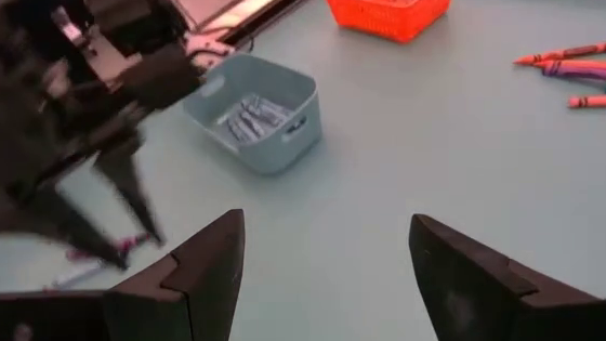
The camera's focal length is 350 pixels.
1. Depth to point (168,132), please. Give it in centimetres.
The camera is 45.6 cm from point (168,132).
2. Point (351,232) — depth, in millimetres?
It's 298 mm away.
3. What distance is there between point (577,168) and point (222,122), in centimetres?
35.2 cm or so.
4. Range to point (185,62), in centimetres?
19.7 cm, roughly.
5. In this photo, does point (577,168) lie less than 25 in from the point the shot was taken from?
yes
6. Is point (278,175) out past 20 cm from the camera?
yes
